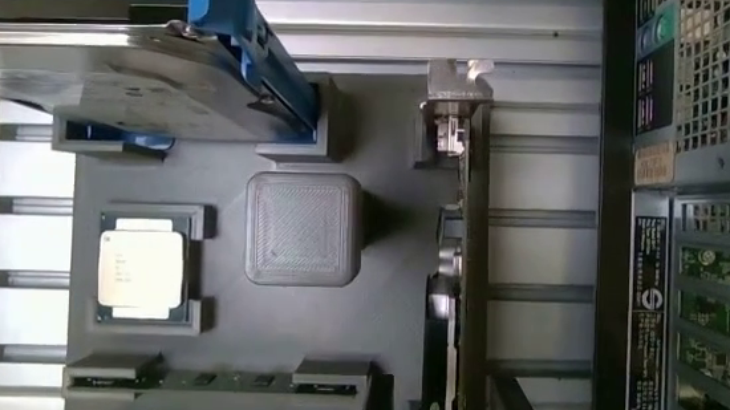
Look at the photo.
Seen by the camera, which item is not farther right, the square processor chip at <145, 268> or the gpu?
The square processor chip
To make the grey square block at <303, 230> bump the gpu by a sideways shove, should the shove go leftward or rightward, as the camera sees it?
Rightward
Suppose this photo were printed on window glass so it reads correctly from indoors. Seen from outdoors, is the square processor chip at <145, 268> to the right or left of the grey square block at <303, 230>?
Right
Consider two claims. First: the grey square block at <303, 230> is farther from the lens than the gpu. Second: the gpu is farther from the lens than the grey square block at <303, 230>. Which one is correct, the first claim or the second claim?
The second claim
